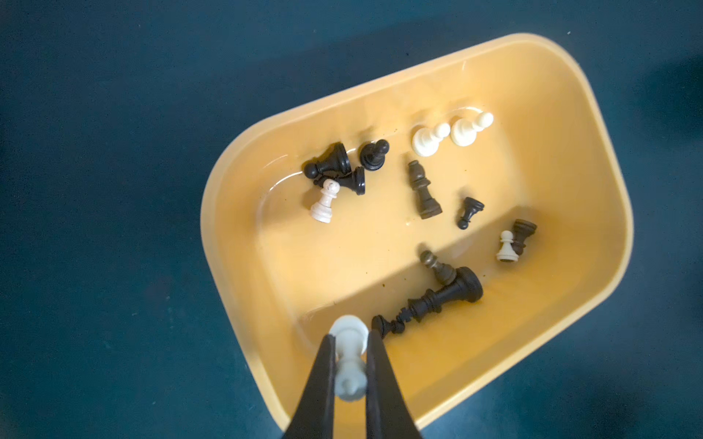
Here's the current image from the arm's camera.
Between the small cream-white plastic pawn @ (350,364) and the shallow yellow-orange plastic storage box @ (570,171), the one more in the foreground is the small cream-white plastic pawn.
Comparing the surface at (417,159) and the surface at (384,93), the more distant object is the surface at (417,159).
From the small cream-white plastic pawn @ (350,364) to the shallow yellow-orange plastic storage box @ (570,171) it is 19.4 centimetres.
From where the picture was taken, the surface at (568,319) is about 14.3 centimetres away.
